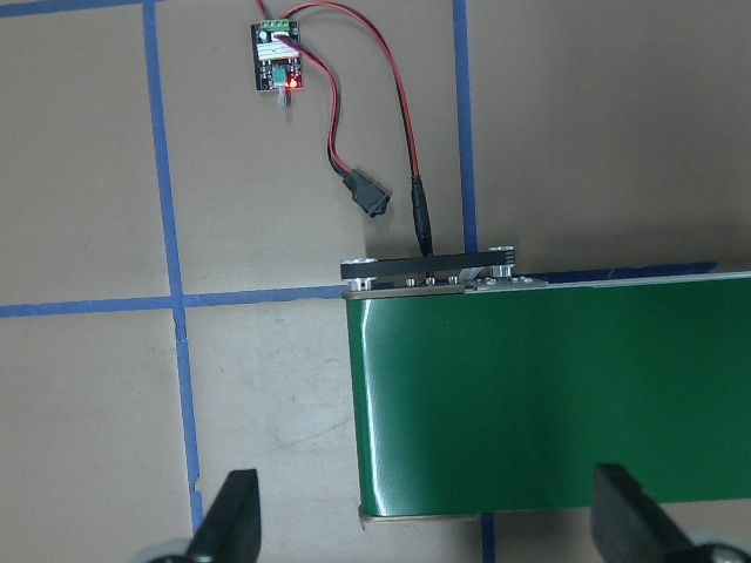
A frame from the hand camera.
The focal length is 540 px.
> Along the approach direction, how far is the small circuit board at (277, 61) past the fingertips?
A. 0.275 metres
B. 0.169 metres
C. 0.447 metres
A
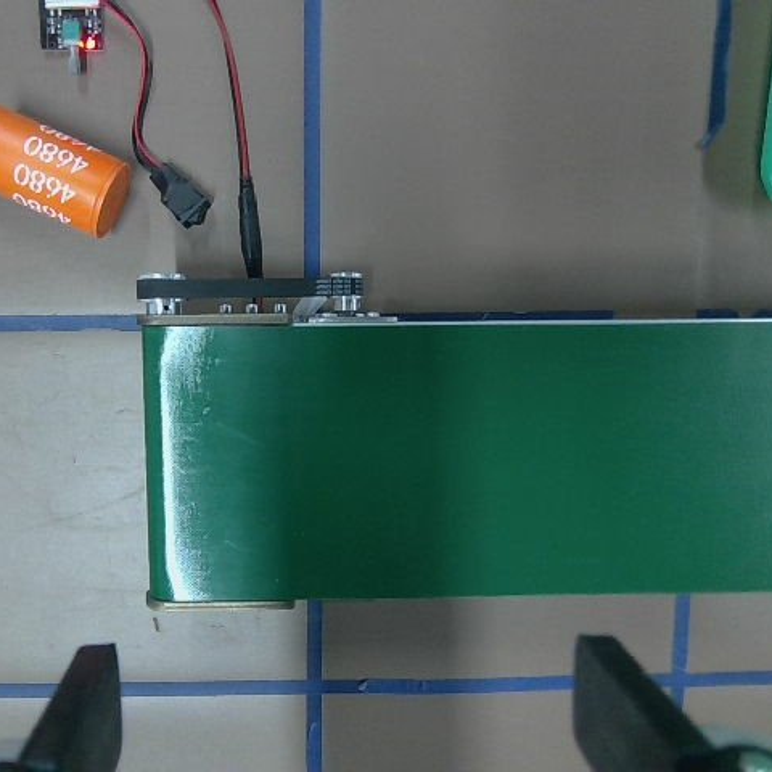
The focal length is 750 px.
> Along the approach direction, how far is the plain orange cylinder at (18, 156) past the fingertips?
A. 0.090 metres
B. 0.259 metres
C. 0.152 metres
B
